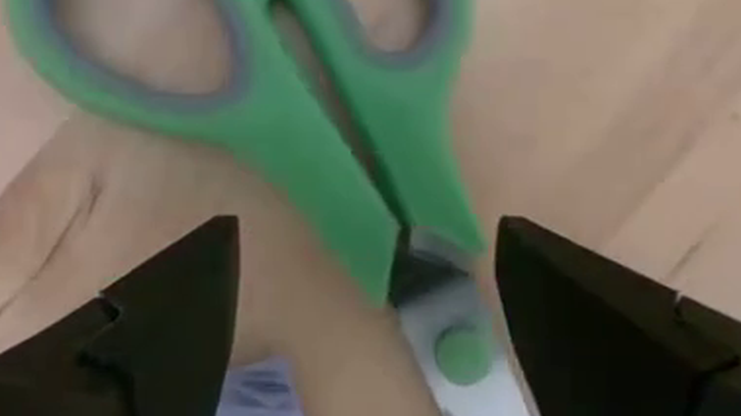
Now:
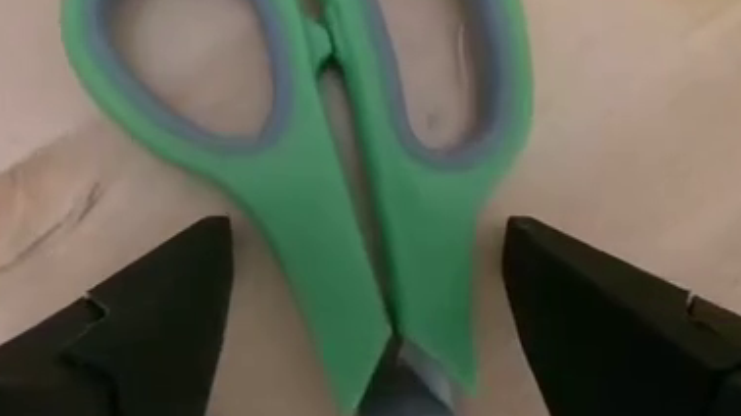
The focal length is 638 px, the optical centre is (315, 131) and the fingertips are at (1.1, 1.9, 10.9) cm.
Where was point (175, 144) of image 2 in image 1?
[153, 113]
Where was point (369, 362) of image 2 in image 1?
[386, 258]
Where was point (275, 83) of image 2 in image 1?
[230, 31]
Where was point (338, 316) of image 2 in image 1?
[343, 223]
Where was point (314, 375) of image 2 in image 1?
[338, 278]
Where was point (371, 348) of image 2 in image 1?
[384, 246]
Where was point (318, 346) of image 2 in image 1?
[333, 253]
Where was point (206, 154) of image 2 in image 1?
[185, 114]
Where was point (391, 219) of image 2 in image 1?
[371, 126]
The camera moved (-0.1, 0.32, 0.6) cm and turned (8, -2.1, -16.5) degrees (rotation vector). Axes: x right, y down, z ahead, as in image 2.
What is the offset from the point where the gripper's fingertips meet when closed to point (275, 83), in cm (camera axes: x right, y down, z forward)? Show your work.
Match in image 1: (230, 31)
Lens distortion: small
Corrected for the turn = (230, 31) rotated by (-8, 2.1, 16.5) degrees = (273, 104)
Disparity in y = 104 - 83 = 21 px
Pixels from centre = 104 - 131 = -27 px
Depth = (focal length × move down - pixels from centre × move ahead) / disparity = (638 × 0.32 - (-27) × 0.6) / 21 = (204.16 - (-16.2)) / 21 = 220.36 / 21 = 10.5 cm
Right of the camera = (x - centre x) × depth / focal length = (275 - 315) × 10.5 / 638 = -0.7 cm
Down from the camera = (y - centre y) × depth / focal length = (83 - 131) × 10.5 / 638 = -0.8 cm
From the fingertips = (right, down, depth) - fingertips = (-0.7, -0.8, 10.5) - (1.1, 1.9, 10.9) = (-1.8, -2.7, -0.4) cm
Between the fingers? no
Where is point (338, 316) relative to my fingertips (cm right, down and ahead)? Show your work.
Match in image 1: (343, 223)
Lens distortion: small, but the point shifts too little to triangulate reliably
Estimated depth ≈ 10.2 cm
Right of the camera = (x - centre x) × depth / focal length = (338 - 315) × 10.2 / 638 = 0.4 cm
Down from the camera = (y - centre y) × depth / focal length = (316 - 131) × 10.2 / 638 = 3.0 cm
From the fingertips = (right, down, depth) - fingertips = (0.4, 3.0, 10.2) - (1.1, 1.9, 10.9) = (-0.7, 1.1, -0.7) cm
Between the fingers? yes
